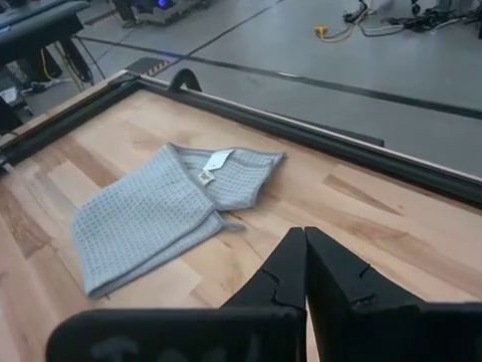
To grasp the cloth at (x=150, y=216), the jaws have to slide left.
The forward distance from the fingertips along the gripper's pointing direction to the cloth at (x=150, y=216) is 11.2 inches.
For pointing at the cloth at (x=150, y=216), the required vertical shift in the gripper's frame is down.
